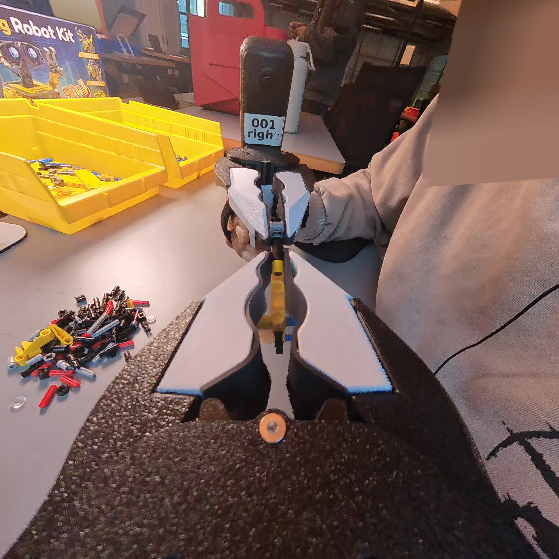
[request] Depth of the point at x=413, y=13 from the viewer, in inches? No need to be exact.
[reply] 172
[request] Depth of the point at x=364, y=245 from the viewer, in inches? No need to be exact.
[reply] 17
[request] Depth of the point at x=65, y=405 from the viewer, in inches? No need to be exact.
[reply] 7
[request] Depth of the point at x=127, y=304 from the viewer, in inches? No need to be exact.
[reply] 10
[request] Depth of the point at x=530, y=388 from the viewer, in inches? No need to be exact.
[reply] 6
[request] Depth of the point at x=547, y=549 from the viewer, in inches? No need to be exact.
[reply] 5
